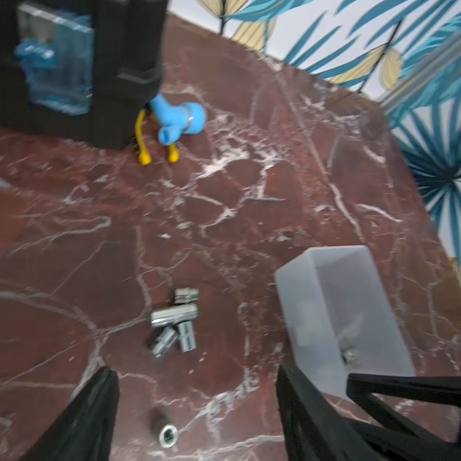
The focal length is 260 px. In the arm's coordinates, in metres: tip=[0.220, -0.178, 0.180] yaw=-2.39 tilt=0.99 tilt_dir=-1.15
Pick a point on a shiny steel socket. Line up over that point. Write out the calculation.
Shiny steel socket: pixel (183, 312)
Where the gripper would land: (113, 367)
Error right in the picture ~ 0.061 m
Error up in the picture ~ 0.046 m
Picture right, in the arm's axes = (cos(yaw), sin(yaw)) = (cos(-2.39), sin(-2.39)) = (-0.731, -0.683)
Picture up, in the arm's axes = (-sin(yaw), cos(yaw)) = (0.683, -0.731)
Move = error right * picture right + error up * picture up = 0.061 * (-0.731, -0.683) + 0.046 * (0.683, -0.731) = (-0.013, -0.075) m
Target = tip + move = (0.220, -0.178) + (-0.013, -0.075) = (0.207, -0.253) m
Distance to move = sqrt((-0.013)**2 + (-0.075)**2) = 0.076 m
Lined up before the move (within 0.02 m)? 0.076 >= 0.02, so no
